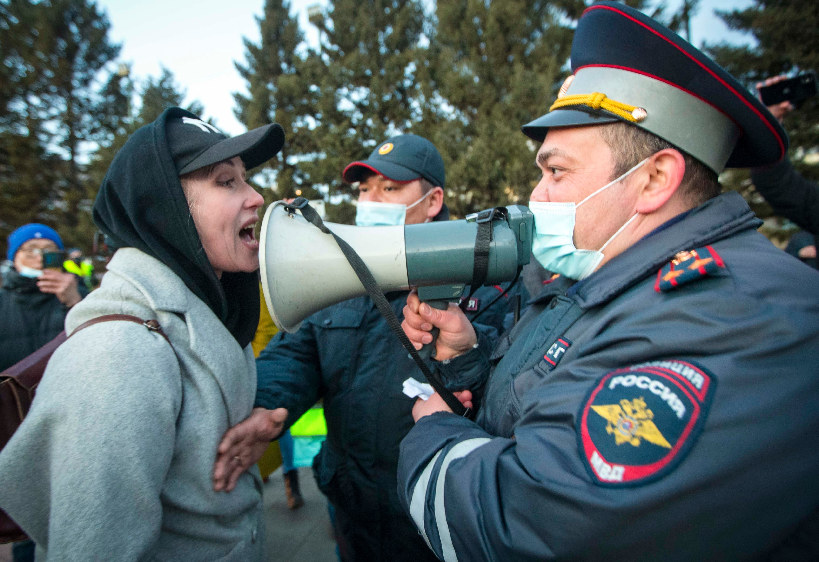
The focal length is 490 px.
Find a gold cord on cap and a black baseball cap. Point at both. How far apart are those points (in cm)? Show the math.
Gold cord on cap: at (602, 104), depth: about 57.7 cm
Black baseball cap: at (218, 145), depth: about 62.7 cm
Difference across the image: about 46.9 cm
Depth difference = 62.7 - 57.7 = 5.0 cm
Straight-line distance = sqrt(difference across the image^2 + depth difference^2) = sqrt(46.9^2 + 5.0^2) = 47.2 cm
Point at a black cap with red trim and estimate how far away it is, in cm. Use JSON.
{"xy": [401, 161], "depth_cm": 108.3}
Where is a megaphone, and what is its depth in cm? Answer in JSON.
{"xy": [386, 257], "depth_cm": 61.8}
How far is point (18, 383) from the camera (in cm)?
59.5
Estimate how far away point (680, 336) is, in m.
0.423
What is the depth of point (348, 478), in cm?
83.0
